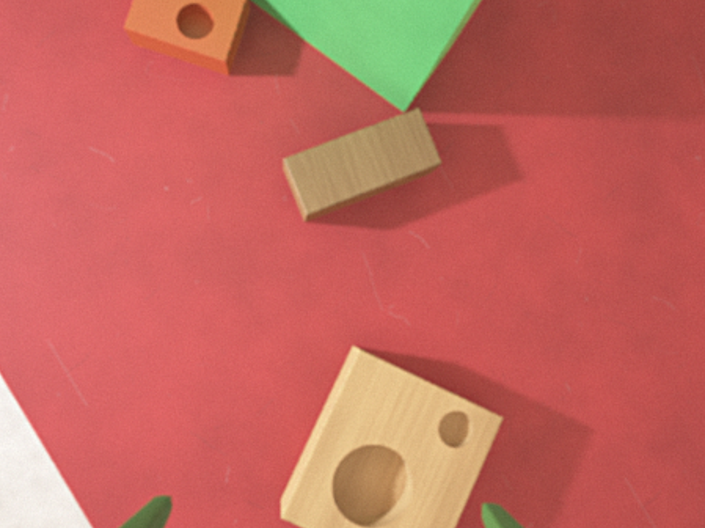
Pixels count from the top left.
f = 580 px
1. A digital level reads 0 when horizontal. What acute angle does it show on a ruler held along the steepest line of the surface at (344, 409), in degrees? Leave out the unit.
1
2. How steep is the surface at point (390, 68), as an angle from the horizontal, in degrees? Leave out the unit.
90
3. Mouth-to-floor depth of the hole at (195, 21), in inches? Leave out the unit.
0.5
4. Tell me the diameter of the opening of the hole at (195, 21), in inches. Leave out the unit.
0.9
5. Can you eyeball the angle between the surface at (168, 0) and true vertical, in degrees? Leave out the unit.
90
